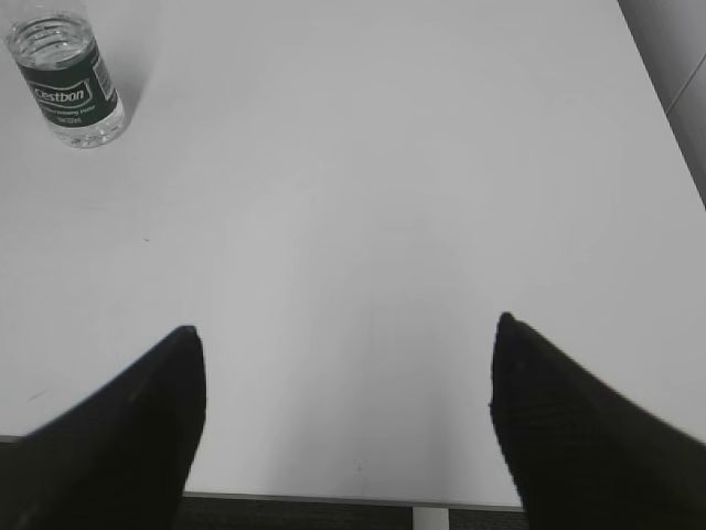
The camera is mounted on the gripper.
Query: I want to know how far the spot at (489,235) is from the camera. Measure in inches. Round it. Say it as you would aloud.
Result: Sixteen inches.
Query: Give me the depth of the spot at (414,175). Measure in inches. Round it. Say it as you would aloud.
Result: Eighteen inches.
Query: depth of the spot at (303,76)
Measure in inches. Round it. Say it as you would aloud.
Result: Twenty inches.
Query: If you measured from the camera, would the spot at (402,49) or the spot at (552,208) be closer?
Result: The spot at (552,208).
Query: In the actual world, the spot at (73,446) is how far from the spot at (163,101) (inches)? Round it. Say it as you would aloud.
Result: Eighteen inches.
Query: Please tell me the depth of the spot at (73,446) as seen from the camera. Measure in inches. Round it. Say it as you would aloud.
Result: Three inches.
